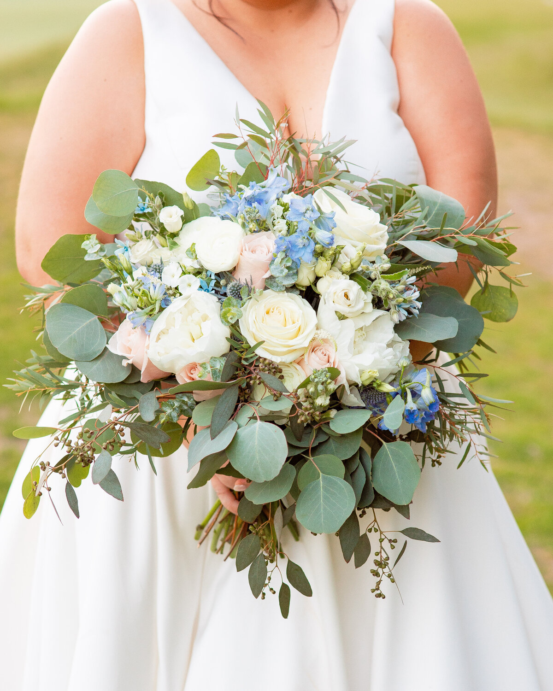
- the white rose @ x=188, y=332 to the blush pink rose @ x=135, y=349 dist (centimeters): 5.4
- the round green leaf @ x=396, y=472 to the bridal bouquet @ x=267, y=345 dist (centimeters): 16.4
- width across the round green leaf @ x=396, y=472 (centimeters): 4.3
- the white rose @ x=188, y=332 depth (centimeters): 86.4
- true width of the bridal bouquet (centimeters): 43.8
